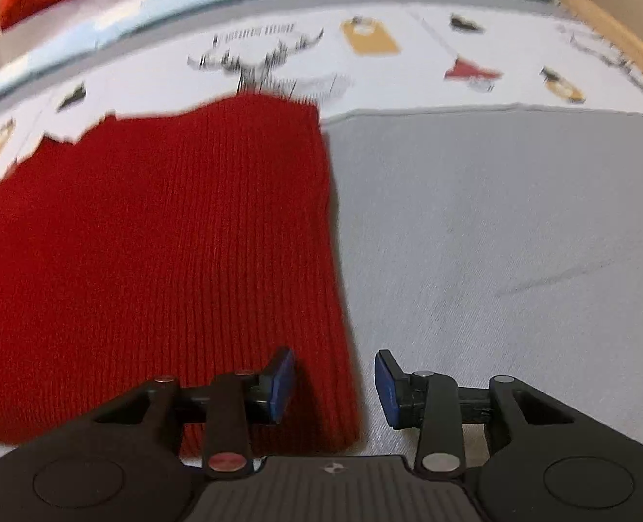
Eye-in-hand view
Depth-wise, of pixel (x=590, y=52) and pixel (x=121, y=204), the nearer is pixel (x=121, y=204).
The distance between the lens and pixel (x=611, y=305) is 0.21 meters.
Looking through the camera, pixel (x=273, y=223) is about 0.23 meters away.
